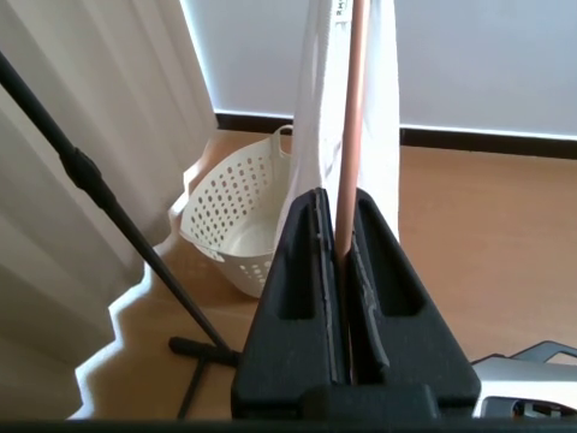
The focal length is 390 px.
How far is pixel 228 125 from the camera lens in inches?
62.58

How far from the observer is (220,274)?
4.126 ft

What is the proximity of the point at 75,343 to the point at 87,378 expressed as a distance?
0.142 m

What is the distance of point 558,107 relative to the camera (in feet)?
3.952

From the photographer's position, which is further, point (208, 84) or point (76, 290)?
point (208, 84)

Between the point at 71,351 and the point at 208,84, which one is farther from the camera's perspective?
the point at 208,84

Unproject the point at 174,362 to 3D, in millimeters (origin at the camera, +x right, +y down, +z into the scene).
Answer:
(-319, 413, 1109)

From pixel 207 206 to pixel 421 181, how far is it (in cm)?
75.4

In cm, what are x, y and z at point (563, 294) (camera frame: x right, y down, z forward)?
(76.0, 21.4, 103.4)

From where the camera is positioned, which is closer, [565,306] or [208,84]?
[565,306]

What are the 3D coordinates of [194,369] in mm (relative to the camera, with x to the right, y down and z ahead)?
(-259, 425, 1085)

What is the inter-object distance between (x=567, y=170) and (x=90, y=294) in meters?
1.544

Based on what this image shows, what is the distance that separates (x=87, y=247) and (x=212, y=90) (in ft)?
2.593

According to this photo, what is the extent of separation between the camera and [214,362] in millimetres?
1093

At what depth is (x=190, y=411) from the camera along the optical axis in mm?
1023

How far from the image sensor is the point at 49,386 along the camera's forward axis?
968 millimetres

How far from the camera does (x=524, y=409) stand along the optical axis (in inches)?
29.56

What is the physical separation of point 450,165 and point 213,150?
90.1 cm

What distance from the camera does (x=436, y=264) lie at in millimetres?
1165

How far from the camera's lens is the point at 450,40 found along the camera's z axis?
1127 mm

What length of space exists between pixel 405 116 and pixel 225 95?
684 mm
